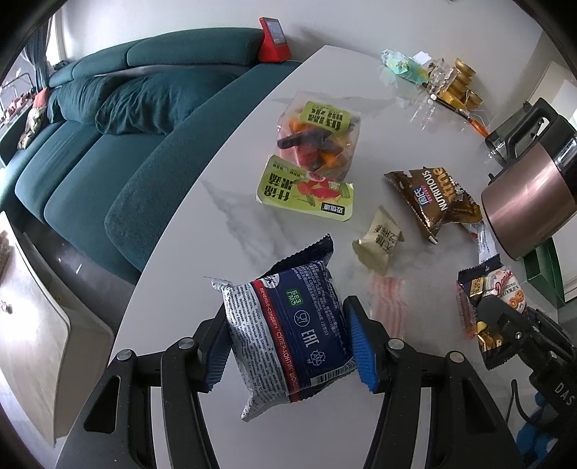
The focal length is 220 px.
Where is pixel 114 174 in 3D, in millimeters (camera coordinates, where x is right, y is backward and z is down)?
(-635, -589, -250)

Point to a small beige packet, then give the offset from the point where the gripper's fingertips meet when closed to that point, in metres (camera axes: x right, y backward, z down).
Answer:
(379, 238), offset (0.069, -0.030, -0.038)

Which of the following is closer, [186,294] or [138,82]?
[186,294]

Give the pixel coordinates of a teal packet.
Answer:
[400,65]

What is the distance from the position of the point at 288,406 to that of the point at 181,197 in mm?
316

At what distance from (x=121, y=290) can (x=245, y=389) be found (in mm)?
1021

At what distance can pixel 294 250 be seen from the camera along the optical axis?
166mm

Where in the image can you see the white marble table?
[231, 217]

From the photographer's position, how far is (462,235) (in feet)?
0.699

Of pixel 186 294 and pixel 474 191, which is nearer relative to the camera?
pixel 186 294

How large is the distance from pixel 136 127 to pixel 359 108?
0.867 meters

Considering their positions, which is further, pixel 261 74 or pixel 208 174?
pixel 261 74

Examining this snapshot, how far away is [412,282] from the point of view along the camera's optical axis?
171 mm

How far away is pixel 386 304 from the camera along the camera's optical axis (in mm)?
137

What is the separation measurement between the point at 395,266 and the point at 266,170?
0.132m

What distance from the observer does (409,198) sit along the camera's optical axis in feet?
0.653

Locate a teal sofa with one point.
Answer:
(108, 144)

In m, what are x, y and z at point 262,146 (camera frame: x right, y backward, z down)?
(-0.028, -0.213, -0.100)

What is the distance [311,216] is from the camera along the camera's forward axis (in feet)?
0.598

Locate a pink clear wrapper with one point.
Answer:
(388, 303)

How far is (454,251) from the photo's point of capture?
198mm

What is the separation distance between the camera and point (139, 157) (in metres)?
0.635

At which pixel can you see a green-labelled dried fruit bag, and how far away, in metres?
(314,155), 0.158 metres
